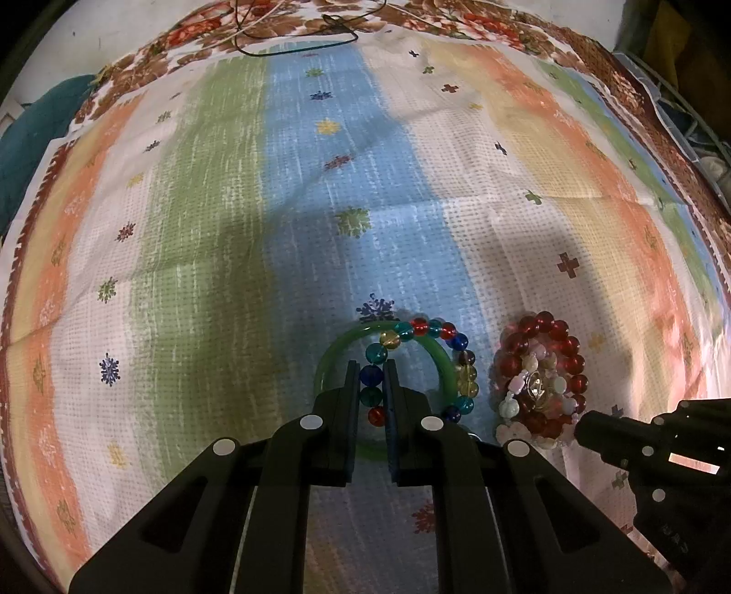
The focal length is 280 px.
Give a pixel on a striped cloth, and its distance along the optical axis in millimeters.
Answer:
(229, 192), 177 millimeters

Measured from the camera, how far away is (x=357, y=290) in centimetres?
15.6

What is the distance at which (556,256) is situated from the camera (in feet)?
0.556

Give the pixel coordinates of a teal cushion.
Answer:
(28, 146)

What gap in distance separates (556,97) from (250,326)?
0.529 m

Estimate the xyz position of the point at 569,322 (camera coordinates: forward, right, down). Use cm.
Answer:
(15.3, 13.3, 1.4)

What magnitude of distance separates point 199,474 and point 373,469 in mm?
93

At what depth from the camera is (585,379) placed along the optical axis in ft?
0.445

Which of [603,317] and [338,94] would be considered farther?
[338,94]

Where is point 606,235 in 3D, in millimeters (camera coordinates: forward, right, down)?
(183, 215, -60)

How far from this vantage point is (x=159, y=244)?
6.28 inches

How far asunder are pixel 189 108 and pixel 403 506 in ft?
1.368

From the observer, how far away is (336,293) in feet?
0.509

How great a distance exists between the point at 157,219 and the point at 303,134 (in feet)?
0.453

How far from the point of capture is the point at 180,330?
141 millimetres

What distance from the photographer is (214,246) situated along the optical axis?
0.529ft

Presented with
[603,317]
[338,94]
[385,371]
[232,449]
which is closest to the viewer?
[232,449]

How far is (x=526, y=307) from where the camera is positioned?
15.5 centimetres

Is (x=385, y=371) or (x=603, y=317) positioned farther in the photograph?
(x=603, y=317)
